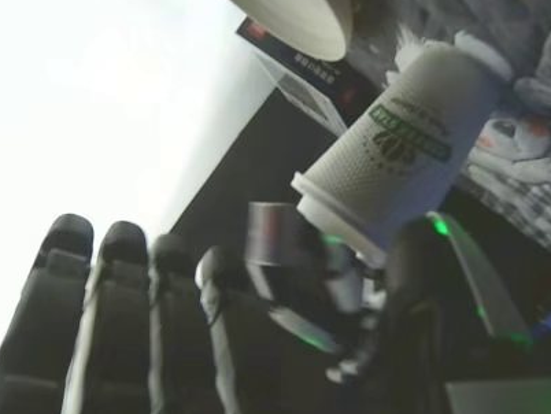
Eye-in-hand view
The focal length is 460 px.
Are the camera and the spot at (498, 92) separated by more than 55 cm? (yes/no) No
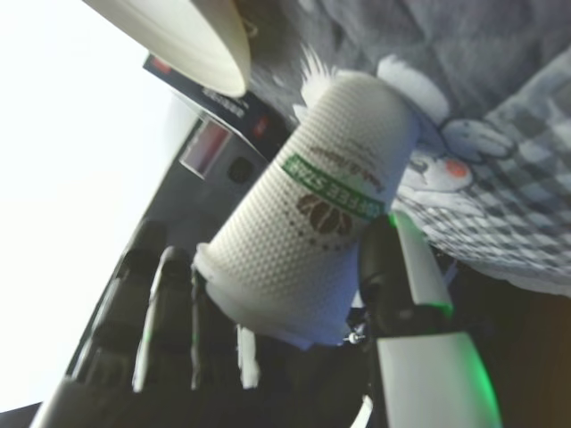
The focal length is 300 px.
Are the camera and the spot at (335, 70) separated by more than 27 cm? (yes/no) No
